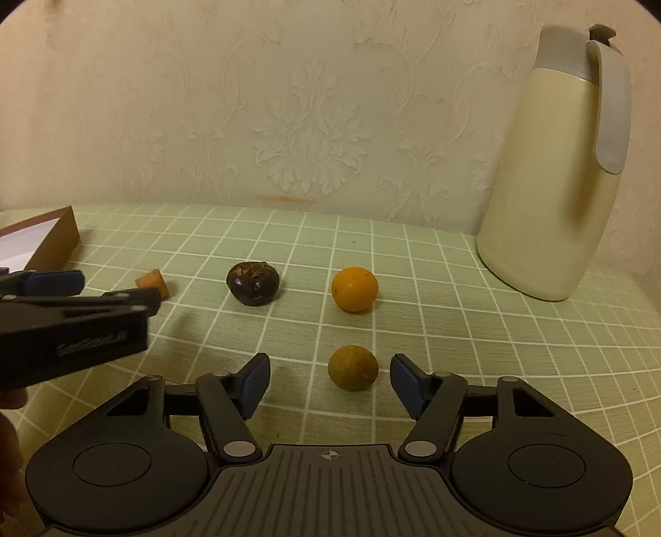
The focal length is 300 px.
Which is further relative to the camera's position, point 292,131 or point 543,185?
point 292,131

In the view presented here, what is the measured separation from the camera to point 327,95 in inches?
11.67

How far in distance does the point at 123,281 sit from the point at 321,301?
0.183 m

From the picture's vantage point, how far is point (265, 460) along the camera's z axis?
54mm

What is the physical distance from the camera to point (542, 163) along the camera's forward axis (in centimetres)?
20.3

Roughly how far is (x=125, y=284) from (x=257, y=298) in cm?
13.1

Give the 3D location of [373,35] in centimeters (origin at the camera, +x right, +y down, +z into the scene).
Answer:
(4.6, -26.7, 24.8)

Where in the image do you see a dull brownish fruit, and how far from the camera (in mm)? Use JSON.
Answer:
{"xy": [353, 367], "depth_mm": 164}

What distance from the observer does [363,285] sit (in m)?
0.215

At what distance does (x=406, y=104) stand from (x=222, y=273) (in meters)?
0.262

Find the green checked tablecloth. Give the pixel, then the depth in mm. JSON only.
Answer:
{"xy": [413, 264], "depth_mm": 289}

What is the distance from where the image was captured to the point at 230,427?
6.5cm

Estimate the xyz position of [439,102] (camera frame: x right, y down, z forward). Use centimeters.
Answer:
(12.2, -20.4, 28.6)

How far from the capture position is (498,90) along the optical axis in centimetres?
26.2

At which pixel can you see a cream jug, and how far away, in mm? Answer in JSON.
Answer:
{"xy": [553, 173], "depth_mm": 198}

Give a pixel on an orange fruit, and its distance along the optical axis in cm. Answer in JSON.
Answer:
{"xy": [354, 288], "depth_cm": 21.5}

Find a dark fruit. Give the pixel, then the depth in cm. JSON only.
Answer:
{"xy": [253, 283], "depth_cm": 21.9}

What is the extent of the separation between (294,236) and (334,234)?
41 millimetres

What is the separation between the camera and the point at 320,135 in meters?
0.326

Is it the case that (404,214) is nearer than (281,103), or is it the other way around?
(281,103)

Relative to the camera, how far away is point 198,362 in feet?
0.595
